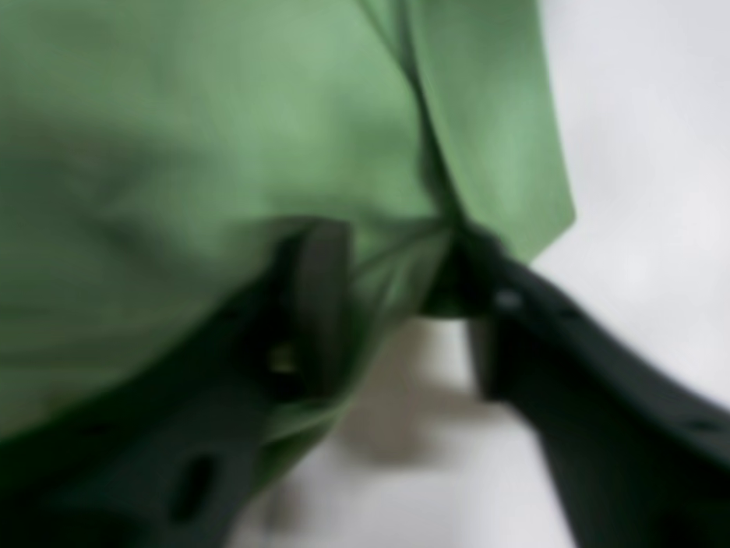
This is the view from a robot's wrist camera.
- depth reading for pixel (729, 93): 129mm
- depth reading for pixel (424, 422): 155mm
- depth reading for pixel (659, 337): 142mm
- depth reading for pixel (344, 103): 120mm
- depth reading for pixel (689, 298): 139mm
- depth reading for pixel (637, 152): 135mm
